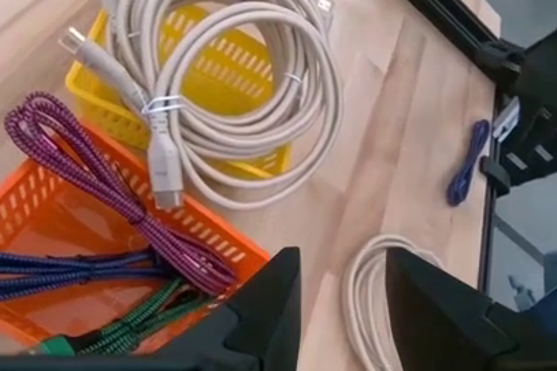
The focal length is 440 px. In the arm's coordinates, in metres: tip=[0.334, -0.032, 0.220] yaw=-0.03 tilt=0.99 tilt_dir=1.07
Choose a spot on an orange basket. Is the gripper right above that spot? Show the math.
Orange basket: pixel (39, 218)
Where the gripper would land: (119, 367)
Offset right in the picture ≈ -0.065 m
Offset up in the picture ≈ 0.081 m
Picture right, in the arm's axes = (cos(yaw), sin(yaw)) = (cos(-0.03), sin(-0.03)) = (1.000, -0.030)
Picture up, in the arm's axes = (-sin(yaw), cos(yaw)) = (0.030, 1.000)
Move = offset right * picture right + offset up * picture up = -0.065 * (1.000, -0.030) + 0.081 * (0.030, 1.000) = (-0.063, 0.083) m
Target = tip + move = (0.334, -0.032) + (-0.063, 0.083) = (0.271, 0.051) m
Length of the move = sqrt((-0.063)^2 + 0.083^2) = 0.104 m
Lined up (within 0.02 m)? 0.104 >= 0.02, so no
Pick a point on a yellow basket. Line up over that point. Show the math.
Yellow basket: pixel (227, 80)
Where the gripper would land: (119, 367)
Offset right in the picture ≈ 0.039 m
Offset up in the picture ≈ 0.229 m
Picture right, in the arm's axes = (cos(yaw), sin(yaw)) = (cos(-0.03), sin(-0.03)) = (1.000, -0.030)
Picture up, in the arm's axes = (-sin(yaw), cos(yaw)) = (0.030, 1.000)
Move = offset right * picture right + offset up * picture up = 0.039 * (1.000, -0.030) + 0.229 * (0.030, 1.000) = (0.046, 0.228) m
Target = tip + move = (0.334, -0.032) + (0.046, 0.228) = (0.380, 0.196) m
Length of the move = sqrt(0.046^2 + 0.228^2) = 0.233 m
Already lined up (within 0.02 m)? 0.233 >= 0.02, so no
